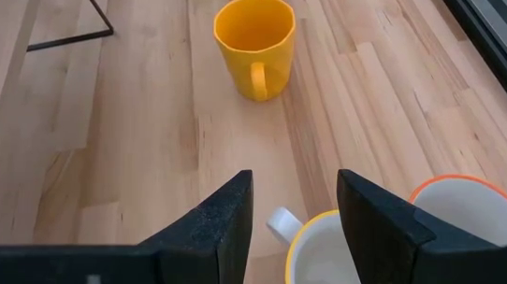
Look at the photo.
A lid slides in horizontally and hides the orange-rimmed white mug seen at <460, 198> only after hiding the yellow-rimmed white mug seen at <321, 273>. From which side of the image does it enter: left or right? left
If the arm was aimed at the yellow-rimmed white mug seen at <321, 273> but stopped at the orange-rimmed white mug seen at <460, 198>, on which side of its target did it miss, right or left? right
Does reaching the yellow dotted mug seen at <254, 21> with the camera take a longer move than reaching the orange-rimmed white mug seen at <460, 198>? yes
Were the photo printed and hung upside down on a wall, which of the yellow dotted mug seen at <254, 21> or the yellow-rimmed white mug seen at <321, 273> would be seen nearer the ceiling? the yellow-rimmed white mug
